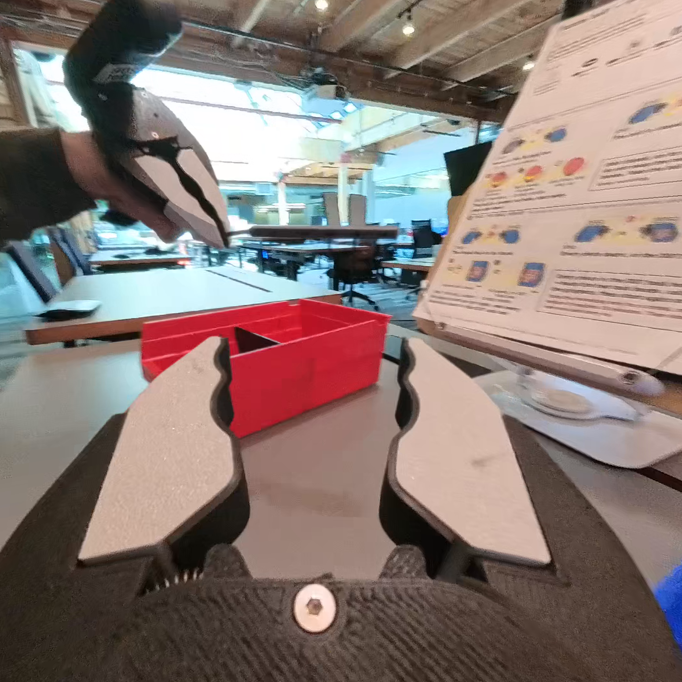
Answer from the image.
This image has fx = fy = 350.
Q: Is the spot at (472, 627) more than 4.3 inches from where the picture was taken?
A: no
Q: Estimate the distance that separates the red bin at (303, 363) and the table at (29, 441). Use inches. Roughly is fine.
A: 13 inches
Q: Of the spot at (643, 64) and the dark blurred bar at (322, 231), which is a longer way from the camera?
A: the dark blurred bar at (322, 231)
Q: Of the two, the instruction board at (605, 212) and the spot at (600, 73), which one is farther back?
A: the spot at (600, 73)
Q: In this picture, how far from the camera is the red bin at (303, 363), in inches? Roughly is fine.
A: 16 inches
